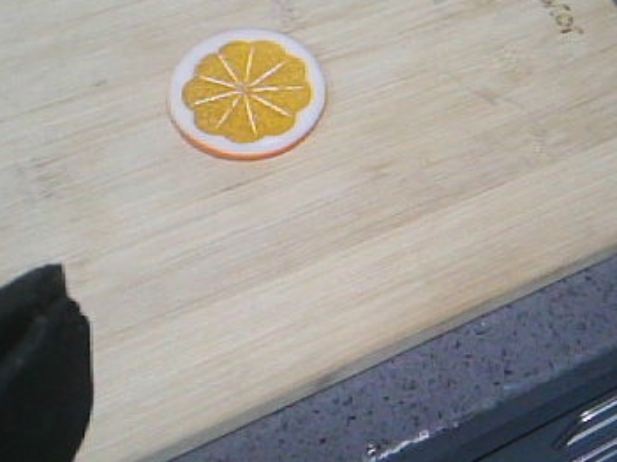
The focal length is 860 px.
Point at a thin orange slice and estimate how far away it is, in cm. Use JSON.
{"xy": [247, 87], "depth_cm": 31.7}
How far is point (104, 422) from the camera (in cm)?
25.1
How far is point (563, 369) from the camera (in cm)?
28.4
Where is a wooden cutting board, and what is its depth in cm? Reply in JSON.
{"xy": [506, 140], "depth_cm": 31.8}
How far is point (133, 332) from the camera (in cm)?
26.7
